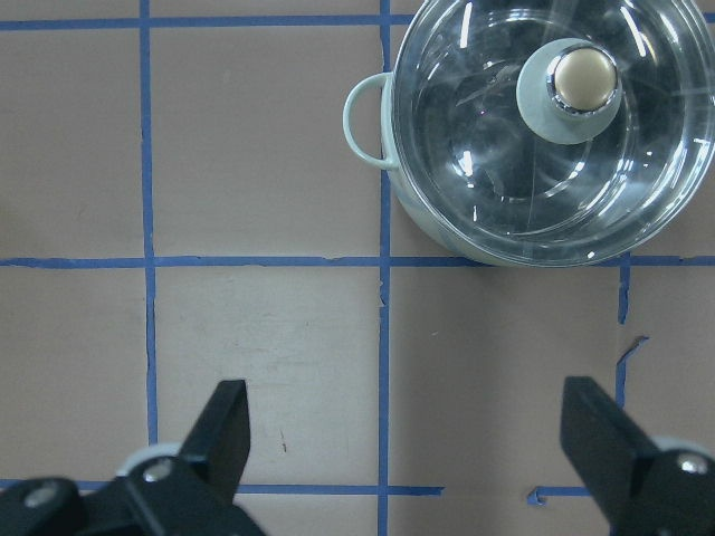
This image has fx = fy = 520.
The scene depth at pixel (339, 484) is 21.2 in.
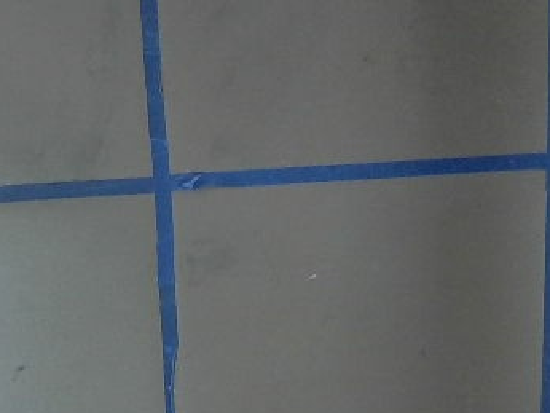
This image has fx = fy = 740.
The scene depth at pixel (442, 302) is 18.6 in.
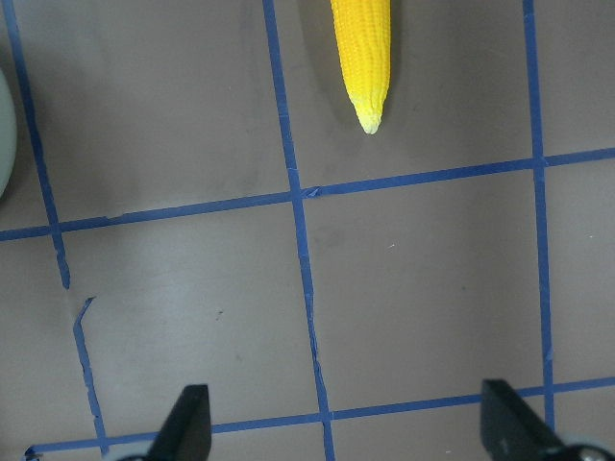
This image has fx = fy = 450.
The scene depth at pixel (557, 14) is 16.1 in.
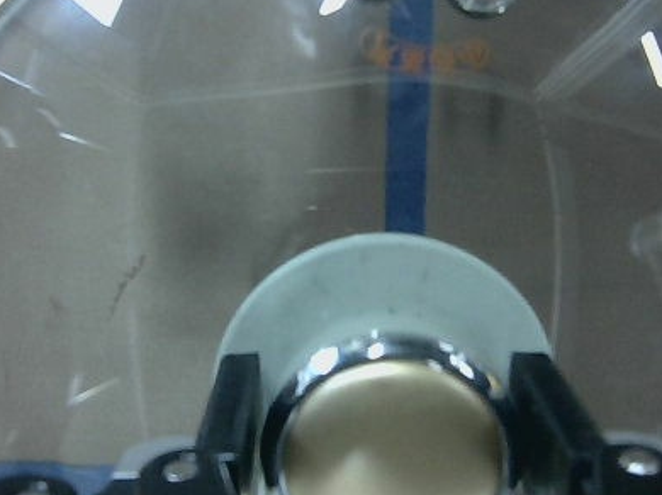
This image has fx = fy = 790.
The scene depth at pixel (114, 338) is 7.9 in.
